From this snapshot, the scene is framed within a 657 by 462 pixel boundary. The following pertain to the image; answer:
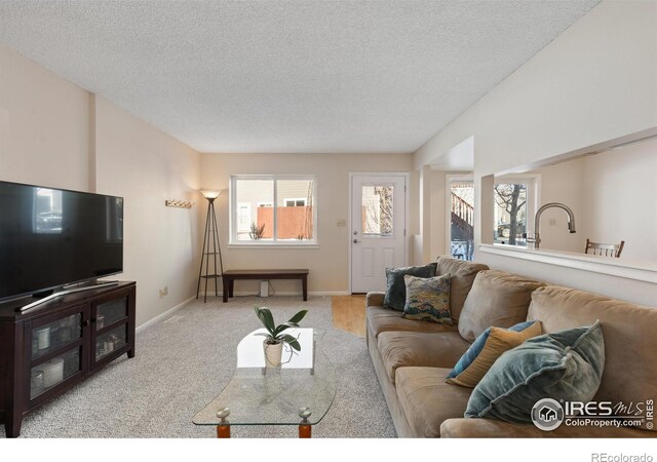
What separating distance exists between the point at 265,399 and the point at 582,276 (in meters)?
1.91

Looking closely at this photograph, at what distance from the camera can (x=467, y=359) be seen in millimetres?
1583

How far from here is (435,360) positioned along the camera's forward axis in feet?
6.34

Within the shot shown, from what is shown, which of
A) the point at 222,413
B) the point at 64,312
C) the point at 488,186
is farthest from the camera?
the point at 488,186

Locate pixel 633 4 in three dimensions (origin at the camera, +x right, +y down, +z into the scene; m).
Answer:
(1.50, -1.11, 1.64)

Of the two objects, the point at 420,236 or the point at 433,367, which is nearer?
the point at 433,367

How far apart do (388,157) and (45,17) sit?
4562 millimetres

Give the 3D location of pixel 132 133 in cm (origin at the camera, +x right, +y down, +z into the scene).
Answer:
(-218, -108, 373)

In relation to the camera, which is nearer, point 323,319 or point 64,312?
point 64,312

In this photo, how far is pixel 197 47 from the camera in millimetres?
2311

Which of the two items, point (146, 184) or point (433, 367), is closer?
point (433, 367)

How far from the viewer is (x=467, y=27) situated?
81.3 inches

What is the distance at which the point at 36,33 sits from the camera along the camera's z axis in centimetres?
216

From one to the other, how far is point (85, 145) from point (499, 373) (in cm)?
367

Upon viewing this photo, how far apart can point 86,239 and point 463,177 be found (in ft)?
18.4

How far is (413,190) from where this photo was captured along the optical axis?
18.6ft

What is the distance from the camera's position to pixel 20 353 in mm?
1936

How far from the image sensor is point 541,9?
1.90 meters

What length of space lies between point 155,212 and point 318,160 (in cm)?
265

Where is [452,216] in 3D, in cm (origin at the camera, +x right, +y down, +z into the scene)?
(228, -27, 617)

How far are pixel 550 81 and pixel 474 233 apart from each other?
1541 mm

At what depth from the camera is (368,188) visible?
18.8 feet

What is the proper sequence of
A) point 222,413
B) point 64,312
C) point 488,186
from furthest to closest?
point 488,186 > point 64,312 > point 222,413
